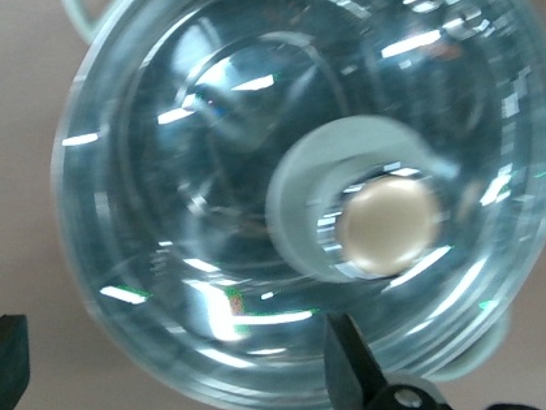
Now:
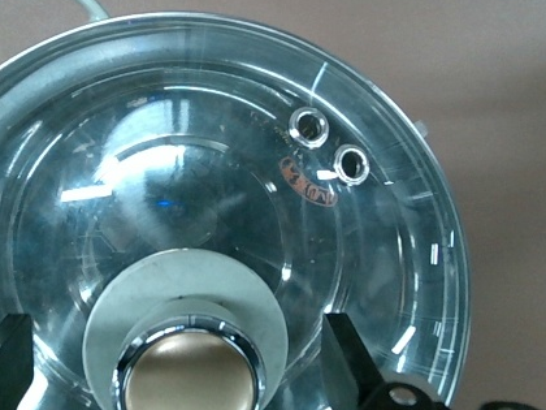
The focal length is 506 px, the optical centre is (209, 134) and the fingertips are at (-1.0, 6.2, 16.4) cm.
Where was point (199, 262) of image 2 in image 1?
[356, 125]
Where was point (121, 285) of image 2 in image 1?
[297, 161]
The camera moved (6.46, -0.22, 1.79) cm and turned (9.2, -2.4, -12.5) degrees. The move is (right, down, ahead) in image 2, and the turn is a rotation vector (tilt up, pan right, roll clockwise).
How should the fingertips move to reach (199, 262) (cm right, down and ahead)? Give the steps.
Same point in image 1: (356, 125)
Lens distortion: small
With the camera's turn undone = (356, 125) rotated by (-9.2, 2.4, 12.5) degrees = (371, 242)
Disparity in x = 371 − 199 = 172 px
Pixels from centre = 371 − 209 = 162 px
Depth = (focal length × move right − pixels from centre × move ahead) / disparity = (506 × 6.46 − 162 × 1.79) / 172 = (3268.76 − 289.98) / 172 = 2978.78 / 172 = 17.3 cm
Right of the camera = (x − centre x) × depth / focal length = (199 − 209) × 17.3 / 506 = -0.3 cm
Down from the camera = (y − centre y) × depth / focal length = (262 − 134) × 17.3 / 506 = 4.4 cm
Offset = (right, down, depth) − fingertips = (-0.3, 4.4, 17.3) − (-1.0, 6.2, 16.4) = (0.7, -1.8, 0.9) cm
Between the fingers? maybe
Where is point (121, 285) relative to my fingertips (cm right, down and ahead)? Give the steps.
Same point in image 1: (297, 161)
Lens distortion: small
With the camera's turn undone = (297, 161) rotated by (-9.2, 2.4, 12.5) degrees = (304, 265)
Disparity in x = 304 − 121 = 183 px
Pixels from centre = 304 − 209 = 95 px
Depth = (focal length × move right − pixels from centre × move ahead) / disparity = (506 × 6.46 − 95 × 1.79) / 183 = (3268.76 − 170.05) / 183 = 3098.71 / 183 = 16.9 cm
Right of the camera = (x − centre x) × depth / focal length = (121 − 209) × 16.9 / 506 = -2.9 cm
Down from the camera = (y − centre y) × depth / focal length = (285 − 134) × 16.9 / 506 = 5.0 cm
Offset = (right, down, depth) − fingertips = (-2.9, 5.0, 16.9) − (-1.0, 6.2, 16.4) = (-1.9, -1.2, 0.5) cm
Between the fingers? maybe
